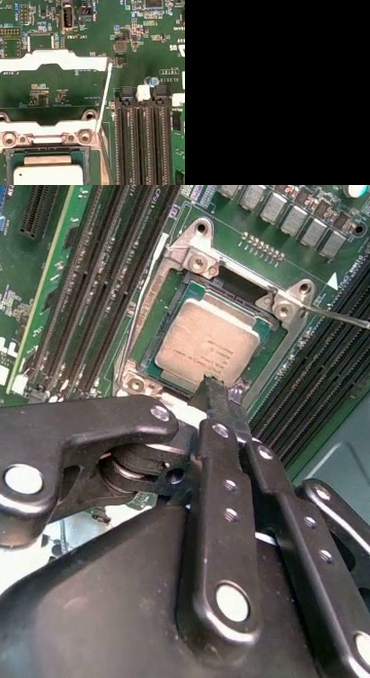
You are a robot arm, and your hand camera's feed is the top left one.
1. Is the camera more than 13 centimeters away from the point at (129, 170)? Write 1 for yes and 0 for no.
1
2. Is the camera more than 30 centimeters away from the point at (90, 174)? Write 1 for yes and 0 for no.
0
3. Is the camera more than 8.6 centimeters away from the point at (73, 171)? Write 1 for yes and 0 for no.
1
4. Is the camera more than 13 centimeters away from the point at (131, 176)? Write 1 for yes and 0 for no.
1
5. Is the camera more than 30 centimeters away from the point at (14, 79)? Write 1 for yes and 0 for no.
0
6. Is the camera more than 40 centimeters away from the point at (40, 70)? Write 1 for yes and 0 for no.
0
